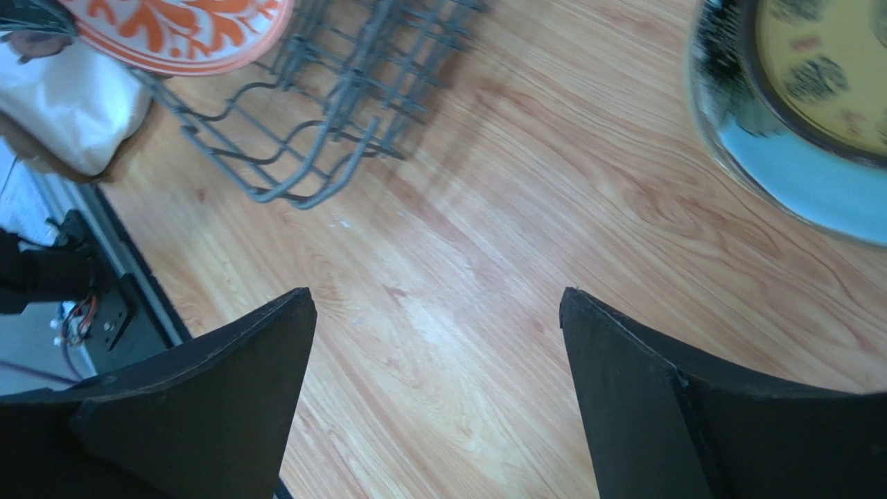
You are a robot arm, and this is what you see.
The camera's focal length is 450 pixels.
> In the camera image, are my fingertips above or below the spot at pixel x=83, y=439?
The fingertips appear above the spot at pixel x=83, y=439 in the camera image.
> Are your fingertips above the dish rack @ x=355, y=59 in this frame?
No.
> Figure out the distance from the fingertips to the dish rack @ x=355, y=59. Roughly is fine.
My estimate: 0.29 metres.
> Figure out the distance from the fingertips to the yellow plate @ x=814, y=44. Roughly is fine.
My estimate: 0.22 metres.
